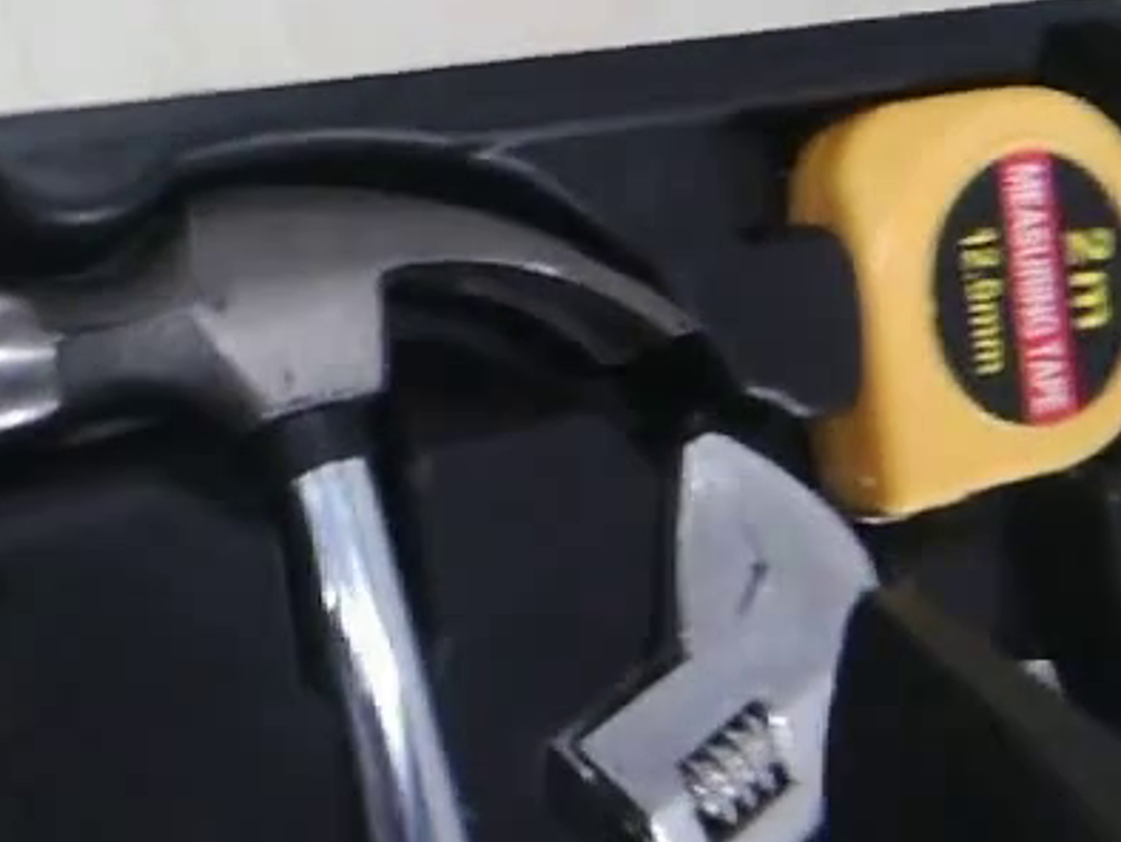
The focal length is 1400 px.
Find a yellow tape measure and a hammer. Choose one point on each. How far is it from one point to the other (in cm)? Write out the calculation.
Yellow tape measure: at (997, 214), depth: about 20.5 cm
Hammer: at (243, 317), depth: about 16.3 cm
Offset across the image: about 10.6 cm
Depth offset = 20.5 - 16.3 = 4.2 cm
Total distance = sqrt(offset across the image^2 + depth offset^2) = sqrt(10.6^2 + 4.2^2) = 11.4 cm
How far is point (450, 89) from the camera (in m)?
0.175
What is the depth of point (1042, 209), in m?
0.208
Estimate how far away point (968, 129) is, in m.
0.204
